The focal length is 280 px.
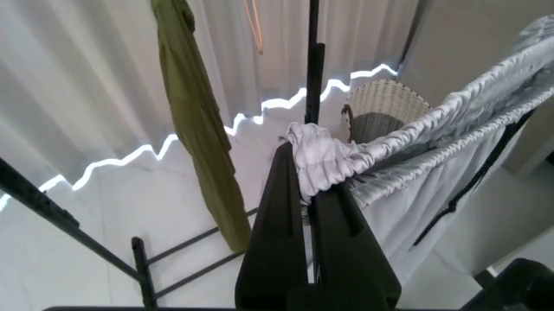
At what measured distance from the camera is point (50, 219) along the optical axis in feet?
2.104

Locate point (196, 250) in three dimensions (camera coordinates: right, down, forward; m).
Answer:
(-0.313, 0.376, 1.120)

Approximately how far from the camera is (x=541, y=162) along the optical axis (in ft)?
4.269

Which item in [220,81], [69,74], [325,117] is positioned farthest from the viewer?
[325,117]

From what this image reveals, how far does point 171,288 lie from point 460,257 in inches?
42.61

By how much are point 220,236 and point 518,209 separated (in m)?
1.252

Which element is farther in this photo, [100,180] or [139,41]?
[100,180]

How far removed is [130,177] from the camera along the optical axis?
1.375 metres

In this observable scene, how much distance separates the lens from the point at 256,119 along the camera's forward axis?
5.229ft

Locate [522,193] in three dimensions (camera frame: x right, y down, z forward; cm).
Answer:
(108.1, 15.8, 120.2)

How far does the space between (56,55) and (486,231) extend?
1.771 meters

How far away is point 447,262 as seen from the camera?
1.027m

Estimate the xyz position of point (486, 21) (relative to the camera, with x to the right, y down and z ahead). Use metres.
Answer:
(0.914, -0.590, 1.188)

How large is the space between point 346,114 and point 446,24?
3.003 ft

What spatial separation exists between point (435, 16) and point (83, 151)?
1846 mm

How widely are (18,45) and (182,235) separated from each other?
89.0cm

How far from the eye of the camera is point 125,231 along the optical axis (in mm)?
1194

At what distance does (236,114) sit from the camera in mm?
1556

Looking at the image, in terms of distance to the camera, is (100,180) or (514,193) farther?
(100,180)

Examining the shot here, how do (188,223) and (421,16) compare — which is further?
(421,16)

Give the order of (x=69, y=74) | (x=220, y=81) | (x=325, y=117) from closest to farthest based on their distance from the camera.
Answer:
(x=69, y=74) → (x=220, y=81) → (x=325, y=117)

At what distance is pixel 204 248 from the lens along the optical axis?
1.126m

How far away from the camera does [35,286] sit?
1.063 m
